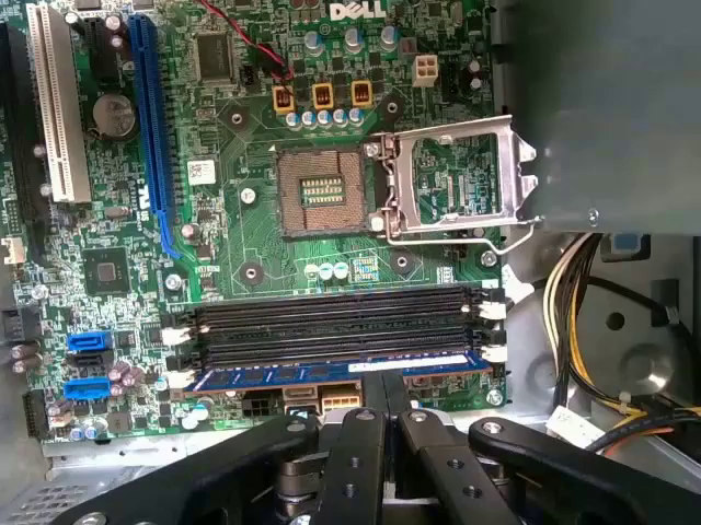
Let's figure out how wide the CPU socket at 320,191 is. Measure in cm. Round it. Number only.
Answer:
4
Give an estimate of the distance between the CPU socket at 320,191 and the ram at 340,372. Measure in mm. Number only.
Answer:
86
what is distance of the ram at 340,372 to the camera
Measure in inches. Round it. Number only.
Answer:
8
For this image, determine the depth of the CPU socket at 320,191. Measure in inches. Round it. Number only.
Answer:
8
